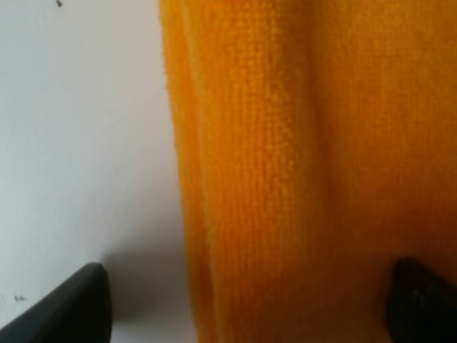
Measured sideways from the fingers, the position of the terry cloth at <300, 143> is 0.01 m right.
